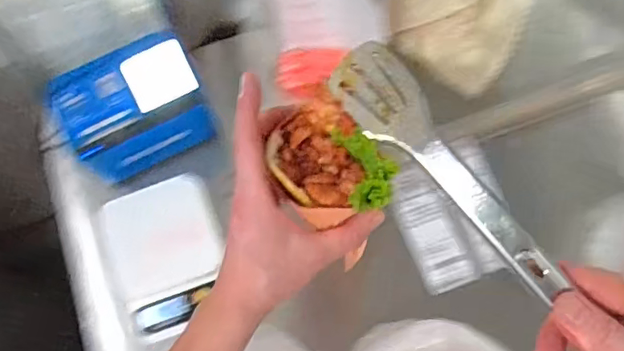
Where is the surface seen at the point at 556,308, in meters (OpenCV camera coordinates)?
(0.140, 0.076, 0.295)

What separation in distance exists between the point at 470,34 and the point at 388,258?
1.033 feet

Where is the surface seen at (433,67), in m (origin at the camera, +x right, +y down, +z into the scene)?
(0.160, -0.136, 0.719)

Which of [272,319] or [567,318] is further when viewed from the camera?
[272,319]

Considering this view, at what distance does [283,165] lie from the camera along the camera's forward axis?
1.321 feet

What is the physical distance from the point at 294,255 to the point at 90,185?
0.385 m

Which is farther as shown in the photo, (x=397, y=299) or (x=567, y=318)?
(x=397, y=299)

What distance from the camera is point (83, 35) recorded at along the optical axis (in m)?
0.696

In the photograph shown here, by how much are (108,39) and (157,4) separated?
3.17 inches

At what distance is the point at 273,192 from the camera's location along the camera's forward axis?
1.264ft

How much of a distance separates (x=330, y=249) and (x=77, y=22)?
0.471m

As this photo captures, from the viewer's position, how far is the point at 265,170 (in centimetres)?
38.4

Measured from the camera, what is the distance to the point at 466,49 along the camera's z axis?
0.731 m

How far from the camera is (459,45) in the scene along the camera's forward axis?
72.9 centimetres

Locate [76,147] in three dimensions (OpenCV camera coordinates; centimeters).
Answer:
(-26.9, -2.8, 62.9)

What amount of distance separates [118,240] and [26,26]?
10.80 inches

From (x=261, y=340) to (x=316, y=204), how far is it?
236 mm

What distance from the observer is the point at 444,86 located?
722mm

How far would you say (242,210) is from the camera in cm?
38.5

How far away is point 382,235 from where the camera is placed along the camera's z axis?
718mm
